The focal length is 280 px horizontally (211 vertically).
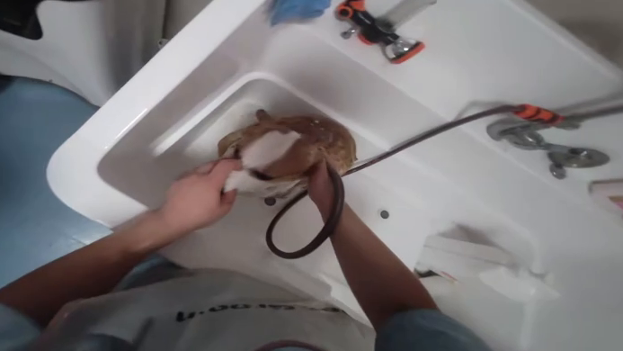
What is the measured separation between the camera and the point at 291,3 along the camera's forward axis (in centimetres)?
38.8

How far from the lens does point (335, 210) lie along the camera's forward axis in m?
0.472

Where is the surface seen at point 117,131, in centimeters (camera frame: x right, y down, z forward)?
(-26.0, -7.5, 32.9)

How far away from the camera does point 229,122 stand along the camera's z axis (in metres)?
0.750

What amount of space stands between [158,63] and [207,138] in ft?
1.334

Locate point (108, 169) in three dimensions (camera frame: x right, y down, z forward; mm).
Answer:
(-427, -9, 526)

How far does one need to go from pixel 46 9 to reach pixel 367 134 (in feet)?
2.889

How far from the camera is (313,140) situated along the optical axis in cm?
46.7

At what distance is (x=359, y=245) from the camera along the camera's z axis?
0.456 meters

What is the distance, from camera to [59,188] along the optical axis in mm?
312

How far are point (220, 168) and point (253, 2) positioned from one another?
29.6 cm

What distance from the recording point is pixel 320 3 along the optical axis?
1.378 ft

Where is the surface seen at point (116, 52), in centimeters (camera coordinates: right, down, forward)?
(-63.2, -53.0, 74.1)

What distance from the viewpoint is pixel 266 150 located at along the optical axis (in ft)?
1.276

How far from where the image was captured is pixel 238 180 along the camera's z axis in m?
0.389
